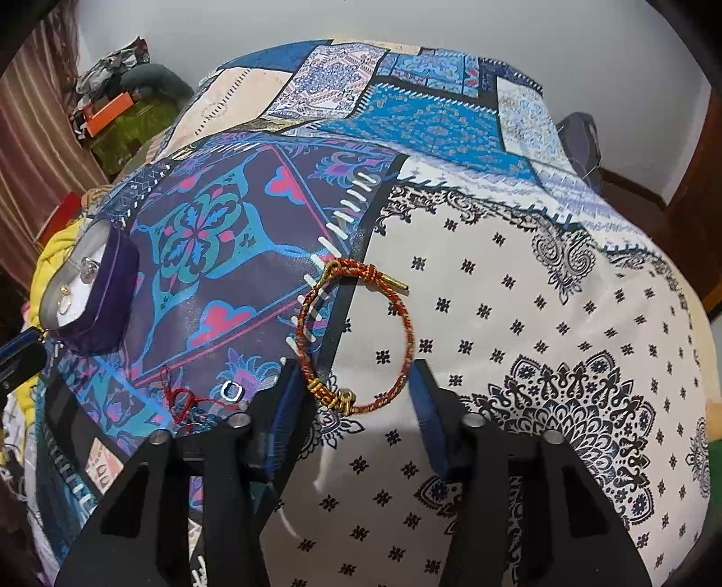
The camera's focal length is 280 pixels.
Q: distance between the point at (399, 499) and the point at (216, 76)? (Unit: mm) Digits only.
707
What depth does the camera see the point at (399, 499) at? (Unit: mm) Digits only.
91
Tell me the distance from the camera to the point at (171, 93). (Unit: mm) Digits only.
979
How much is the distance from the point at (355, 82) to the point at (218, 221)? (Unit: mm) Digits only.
421
